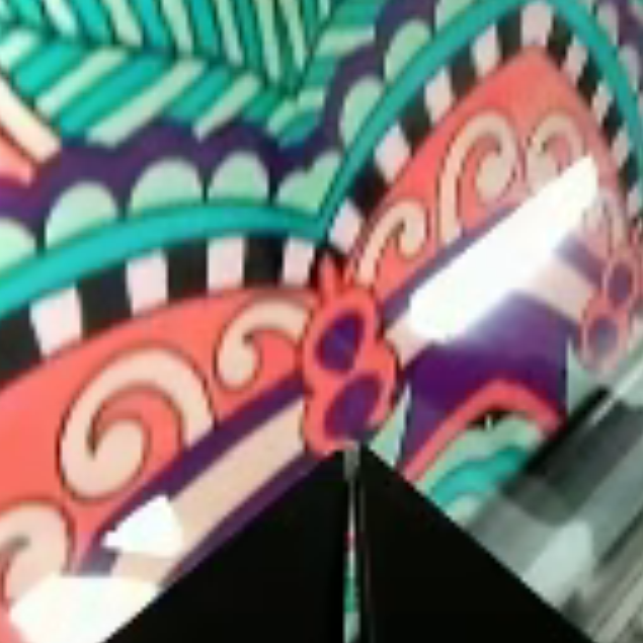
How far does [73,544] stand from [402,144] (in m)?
0.191

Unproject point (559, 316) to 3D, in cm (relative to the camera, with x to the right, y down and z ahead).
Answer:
(11.5, -0.2, 58.4)

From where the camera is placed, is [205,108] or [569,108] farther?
[569,108]

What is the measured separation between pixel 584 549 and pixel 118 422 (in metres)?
0.323

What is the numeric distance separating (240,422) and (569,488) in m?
0.251

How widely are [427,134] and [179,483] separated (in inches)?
6.52

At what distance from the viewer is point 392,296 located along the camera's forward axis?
1.561ft

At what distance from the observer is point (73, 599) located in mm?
385

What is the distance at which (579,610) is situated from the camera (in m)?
0.673

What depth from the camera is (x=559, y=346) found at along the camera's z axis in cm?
59.1

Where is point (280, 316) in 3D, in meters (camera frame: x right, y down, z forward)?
(-0.014, -0.002, 0.428)

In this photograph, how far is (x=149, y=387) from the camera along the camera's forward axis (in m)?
0.388

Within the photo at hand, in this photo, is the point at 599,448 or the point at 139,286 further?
the point at 599,448

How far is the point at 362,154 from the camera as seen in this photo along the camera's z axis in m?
0.442

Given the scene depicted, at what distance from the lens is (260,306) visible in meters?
0.419

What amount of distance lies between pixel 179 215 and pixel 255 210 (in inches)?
1.32

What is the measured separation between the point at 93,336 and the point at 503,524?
0.930 feet

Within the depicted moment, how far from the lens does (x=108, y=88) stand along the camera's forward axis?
34.9 cm

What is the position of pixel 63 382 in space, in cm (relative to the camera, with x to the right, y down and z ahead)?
(-7.6, 1.8, 36.1)

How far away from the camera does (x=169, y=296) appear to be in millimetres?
386
